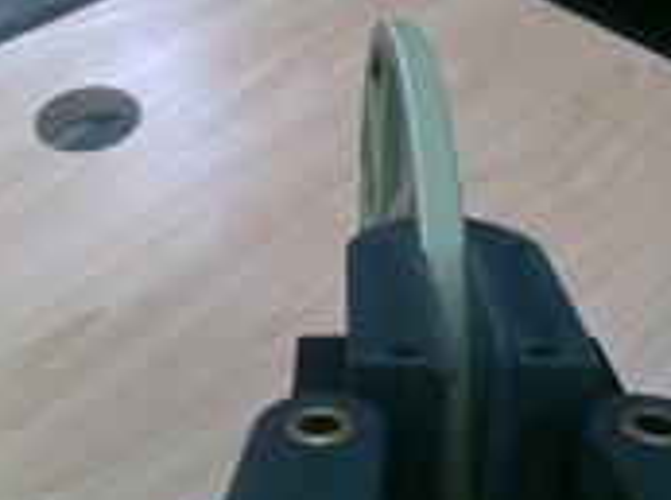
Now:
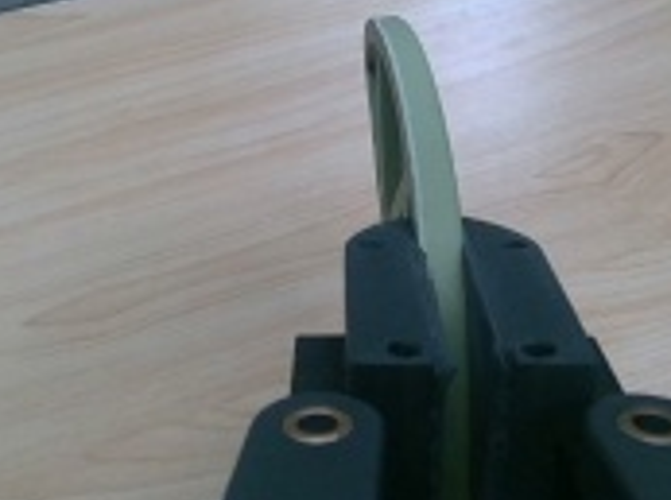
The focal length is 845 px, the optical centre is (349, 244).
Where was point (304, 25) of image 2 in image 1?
out of view
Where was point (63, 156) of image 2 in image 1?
out of view
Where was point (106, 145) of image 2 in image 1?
out of view
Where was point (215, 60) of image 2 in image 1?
out of view
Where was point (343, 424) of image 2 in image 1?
on the gripper
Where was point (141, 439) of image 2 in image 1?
out of view
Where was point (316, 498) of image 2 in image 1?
on the gripper
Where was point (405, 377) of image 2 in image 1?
on the gripper
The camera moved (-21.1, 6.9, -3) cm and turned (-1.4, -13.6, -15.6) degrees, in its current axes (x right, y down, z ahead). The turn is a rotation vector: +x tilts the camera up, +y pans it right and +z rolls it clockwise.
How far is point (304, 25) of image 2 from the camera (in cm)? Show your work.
Match in image 1: out of view, so can't triangulate
Estimated depth: about 39.0 cm
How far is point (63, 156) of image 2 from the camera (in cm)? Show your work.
Match in image 1: out of view, so can't triangulate
Estimated depth: about 32.9 cm
